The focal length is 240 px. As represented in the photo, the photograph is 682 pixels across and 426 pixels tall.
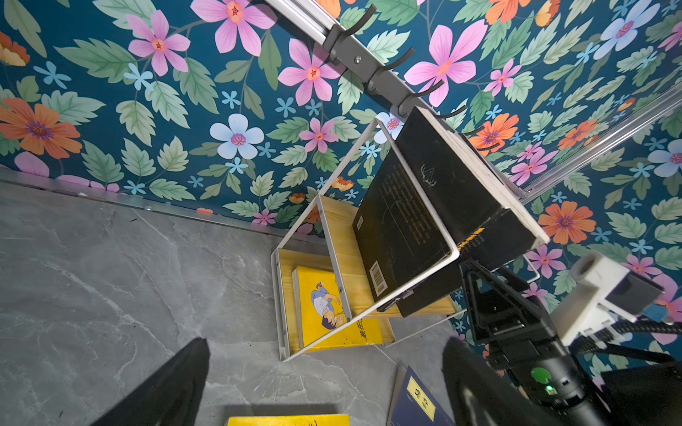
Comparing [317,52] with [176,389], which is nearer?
[176,389]

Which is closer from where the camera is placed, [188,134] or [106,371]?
[106,371]

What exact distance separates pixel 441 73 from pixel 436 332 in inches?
26.91

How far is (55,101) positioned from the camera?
1.050 feet

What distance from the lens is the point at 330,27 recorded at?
300 millimetres

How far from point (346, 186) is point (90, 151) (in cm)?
47.0

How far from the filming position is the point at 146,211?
43.7 centimetres

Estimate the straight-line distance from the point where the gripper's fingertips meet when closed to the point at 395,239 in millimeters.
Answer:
224

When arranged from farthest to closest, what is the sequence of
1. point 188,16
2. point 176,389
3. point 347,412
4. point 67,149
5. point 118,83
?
point 347,412, point 67,149, point 118,83, point 188,16, point 176,389

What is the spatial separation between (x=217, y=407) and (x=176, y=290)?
0.580 ft

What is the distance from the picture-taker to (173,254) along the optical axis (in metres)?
0.422

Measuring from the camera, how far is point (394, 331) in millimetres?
639

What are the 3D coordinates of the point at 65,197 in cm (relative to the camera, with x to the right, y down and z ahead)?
(-41.1, -2.6, 37.3)

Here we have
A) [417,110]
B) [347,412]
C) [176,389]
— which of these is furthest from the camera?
[347,412]

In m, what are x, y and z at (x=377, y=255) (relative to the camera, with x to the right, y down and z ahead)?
(0.071, 0.053, 0.339)

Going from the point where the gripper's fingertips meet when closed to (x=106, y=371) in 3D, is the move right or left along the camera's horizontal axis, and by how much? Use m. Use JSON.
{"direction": "left", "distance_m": 0.275}

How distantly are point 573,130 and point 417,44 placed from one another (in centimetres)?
54.8

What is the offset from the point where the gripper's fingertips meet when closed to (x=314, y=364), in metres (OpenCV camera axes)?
(-0.024, 0.218, 0.366)

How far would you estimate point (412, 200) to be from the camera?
272 mm

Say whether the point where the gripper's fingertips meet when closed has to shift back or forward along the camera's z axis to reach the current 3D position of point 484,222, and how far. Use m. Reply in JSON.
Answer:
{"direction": "forward", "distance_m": 0.104}

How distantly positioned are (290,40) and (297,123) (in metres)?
0.123

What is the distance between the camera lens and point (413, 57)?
0.386m

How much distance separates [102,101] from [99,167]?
0.393 ft

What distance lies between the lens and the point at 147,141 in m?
0.389

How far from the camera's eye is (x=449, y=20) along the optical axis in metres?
0.353

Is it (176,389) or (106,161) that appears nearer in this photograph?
(176,389)

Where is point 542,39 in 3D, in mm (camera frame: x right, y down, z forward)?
(368, -280, 405)
